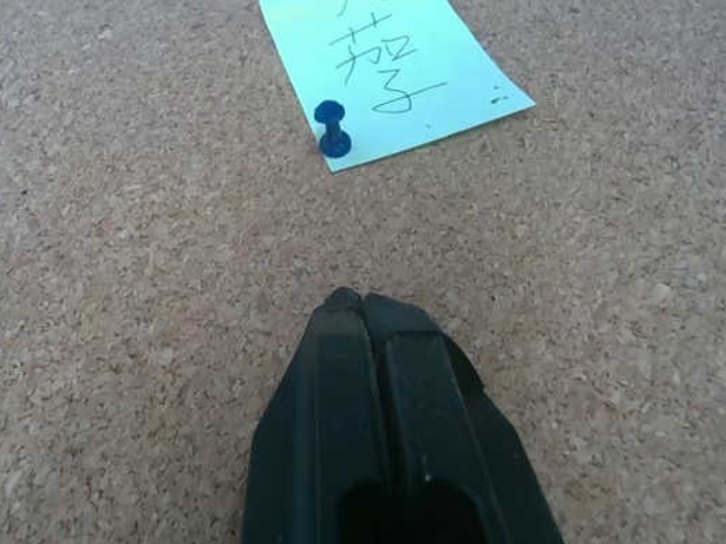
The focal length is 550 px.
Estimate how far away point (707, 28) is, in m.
0.145
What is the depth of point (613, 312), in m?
0.105
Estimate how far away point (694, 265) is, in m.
0.109
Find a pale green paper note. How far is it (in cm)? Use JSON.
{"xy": [367, 35], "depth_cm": 15.4}
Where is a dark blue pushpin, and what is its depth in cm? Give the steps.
Location: (329, 112)
Endpoints: (327, 100), (338, 157)
Size in pixels = √((338 − 327)² + (157 − 100)²) = 58 px
True size ≈ 1.4 cm
Distance = focal length × true size / size in pixels = 550 × 1.4 / 58 = 13.3 cm
